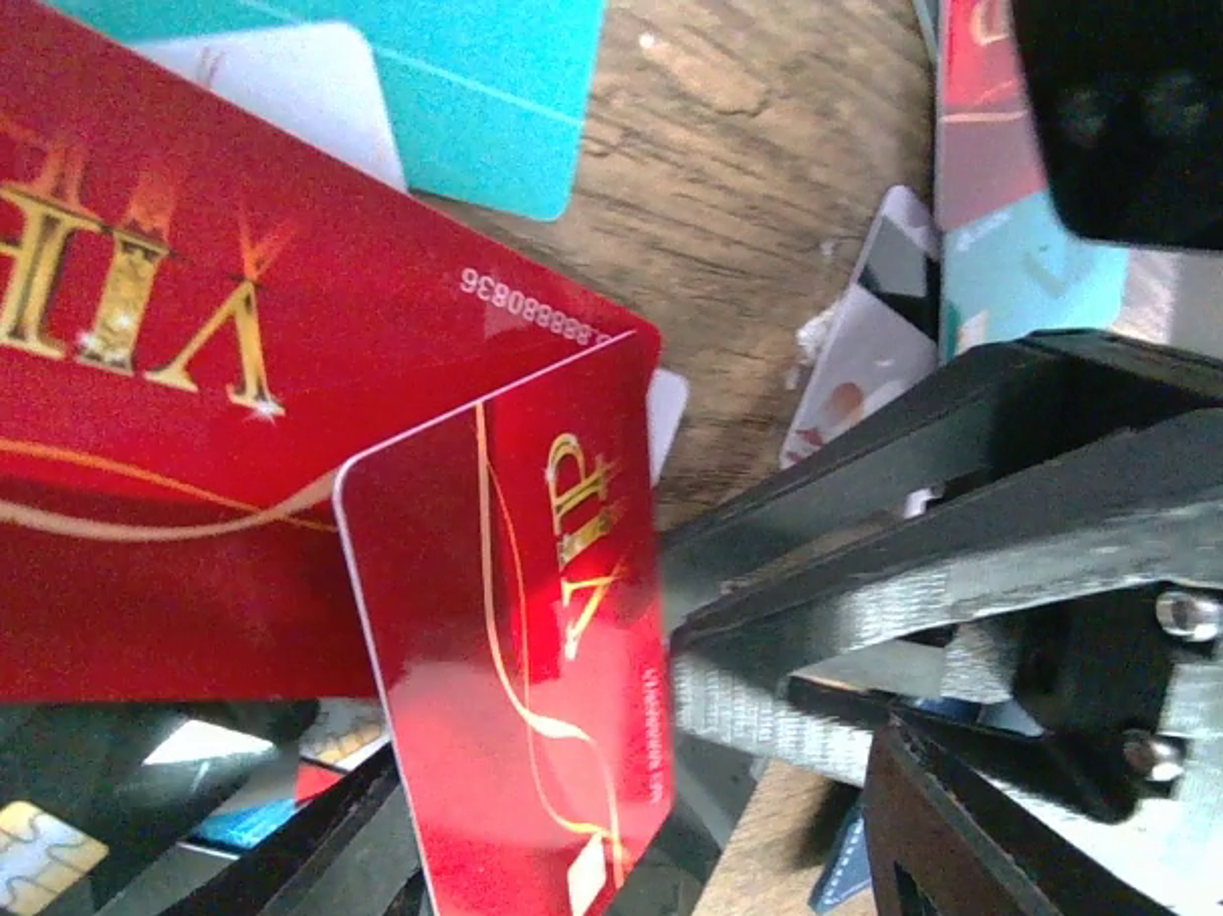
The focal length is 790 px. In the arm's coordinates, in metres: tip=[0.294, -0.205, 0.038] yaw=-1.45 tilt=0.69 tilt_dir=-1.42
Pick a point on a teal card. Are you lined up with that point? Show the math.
Teal card: at (487, 79)
Going straight down, the gripper lands at: (583, 712)
Offset right in the picture ≈ 0.001 m
Offset up in the picture ≈ 0.076 m
Picture right, in the arm's axes = (cos(yaw), sin(yaw)) = (cos(-1.45), sin(-1.45)) = (0.121, -0.993)
Picture up, in the arm's axes = (-sin(yaw), cos(yaw)) = (0.993, 0.121)
Move = offset right · picture right + offset up · picture up = 0.001 · (0.121, -0.993) + 0.076 · (0.993, 0.121) = (0.076, 0.008) m
Target = tip + move = (0.294, -0.205) + (0.076, 0.008) = (0.370, -0.197) m
Distance to move = √(0.076² + 0.008²) = 0.076 m
Lined up (within 0.02 m)? 0.076 ≥ 0.02, so no
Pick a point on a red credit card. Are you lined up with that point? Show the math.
Red credit card: at (499, 525)
Going straight down, the gripper lands at: (583, 712)
Offset right in the picture ≈ -0.008 m
Offset up in the picture ≈ 0.030 m
Picture right, in the arm's axes = (cos(yaw), sin(yaw)) = (cos(-1.45), sin(-1.45)) = (0.121, -0.993)
Picture up, in the arm's axes = (-sin(yaw), cos(yaw)) = (0.993, 0.121)
Move = offset right · picture right + offset up · picture up = -0.008 · (0.121, -0.993) + 0.030 · (0.993, 0.121) = (0.029, 0.012) m
Target = tip + move = (0.294, -0.205) + (0.029, 0.012) = (0.323, -0.193) m
Distance to move = √(0.029² + 0.012²) = 0.031 m
Lined up (within 0.02 m)? 0.031 ≥ 0.02, so no
